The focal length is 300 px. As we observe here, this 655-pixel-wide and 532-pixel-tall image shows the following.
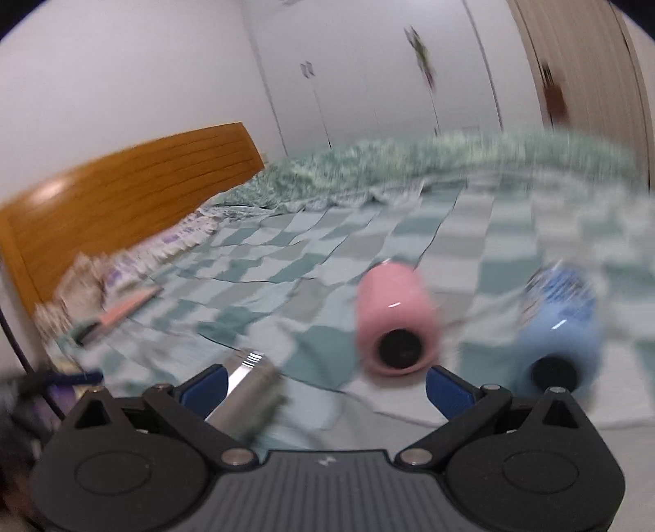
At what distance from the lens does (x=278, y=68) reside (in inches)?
78.49

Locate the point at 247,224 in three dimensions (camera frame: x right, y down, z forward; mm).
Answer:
(-286, -245, 1020)

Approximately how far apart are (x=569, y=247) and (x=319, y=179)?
3.130 ft

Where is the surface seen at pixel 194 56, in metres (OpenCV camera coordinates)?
(-0.963, -1.698, 1.512)

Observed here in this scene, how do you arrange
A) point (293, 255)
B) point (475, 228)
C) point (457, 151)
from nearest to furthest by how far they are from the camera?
1. point (475, 228)
2. point (293, 255)
3. point (457, 151)

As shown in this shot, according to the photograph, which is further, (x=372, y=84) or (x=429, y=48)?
(x=372, y=84)

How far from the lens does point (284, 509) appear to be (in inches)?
1.71

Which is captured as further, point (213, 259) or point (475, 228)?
point (213, 259)

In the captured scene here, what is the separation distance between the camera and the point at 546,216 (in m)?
0.52

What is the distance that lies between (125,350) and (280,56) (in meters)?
2.52

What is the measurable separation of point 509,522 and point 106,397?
0.344 feet

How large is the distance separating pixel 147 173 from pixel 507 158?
5.397 ft

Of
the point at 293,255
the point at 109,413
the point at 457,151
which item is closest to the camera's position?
the point at 109,413

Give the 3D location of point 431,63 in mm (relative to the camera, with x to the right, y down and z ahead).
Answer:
(678, -1540, 1508)

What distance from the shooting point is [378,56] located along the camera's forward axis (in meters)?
1.63

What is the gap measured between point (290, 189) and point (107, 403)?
1.23 meters

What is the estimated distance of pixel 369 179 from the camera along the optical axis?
40.16 inches

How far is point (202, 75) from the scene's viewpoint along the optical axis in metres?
1.61

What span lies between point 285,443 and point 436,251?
15.64 inches

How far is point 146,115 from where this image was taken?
1.34 metres

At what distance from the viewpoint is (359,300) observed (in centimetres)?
31.2

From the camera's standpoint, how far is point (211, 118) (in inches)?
68.76

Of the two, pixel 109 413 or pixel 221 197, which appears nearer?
pixel 109 413
